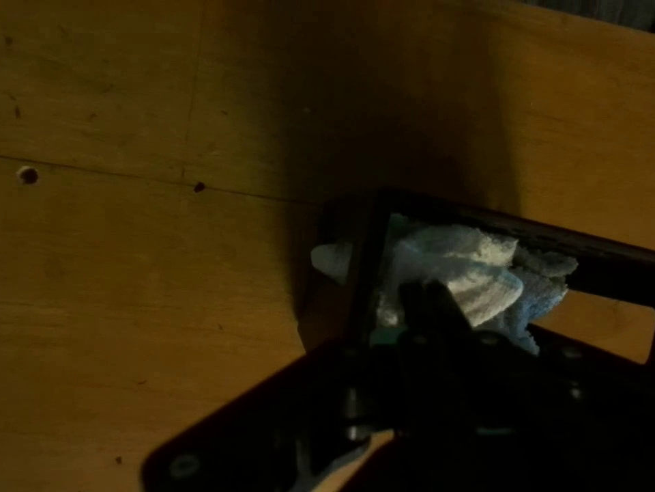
For this image, determine the depth of the spot at <493, 129>. In millimetres, please. Use a full sentence. Answer: From where the picture was taken, the spot at <493, 129> is about 312mm away.
How far is the spot at <632, 146> from where the picture was taken, in millimetres? Tell me briefly. Answer: The camera is separated from the spot at <632, 146> by 326mm.
is the camera less than 200mm away from the spot at <316, 180>
Write 1 for yes and 0 for no. Answer: 0
Depth of the spot at <509, 197> from the viewer, in millimetres? Use a full sentence. Answer: The distance between the lens and the spot at <509, 197> is 316mm.
The spot at <632, 146> to the spot at <384, 80>, how far, in millimetres? Use a full sentence. Answer: Measured point to point, the spot at <632, 146> and the spot at <384, 80> are 172mm apart.
Estimate the distance from the camera to the spot at <531, 60>. In millimetres, please. Use a full sentence. Answer: The estimated depth of the spot at <531, 60> from the camera is 312mm.
How much distance separates the camera from the spot at <384, 80>, in millimetres? Use a full sentence. Answer: In this image, the depth of the spot at <384, 80> is roughly 300mm.
